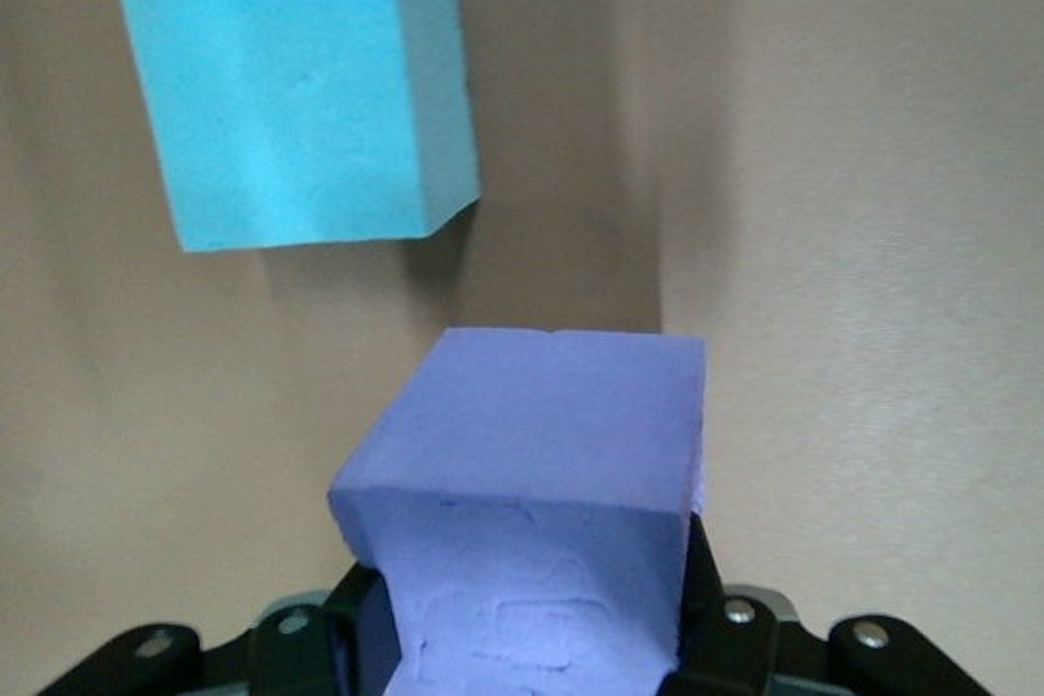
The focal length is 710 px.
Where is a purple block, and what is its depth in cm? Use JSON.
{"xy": [519, 497], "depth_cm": 11.6}
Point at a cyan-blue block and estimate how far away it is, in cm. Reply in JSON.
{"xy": [303, 72], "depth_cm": 14.7}
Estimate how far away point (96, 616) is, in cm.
28.5
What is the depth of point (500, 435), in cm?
13.1
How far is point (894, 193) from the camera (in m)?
0.19
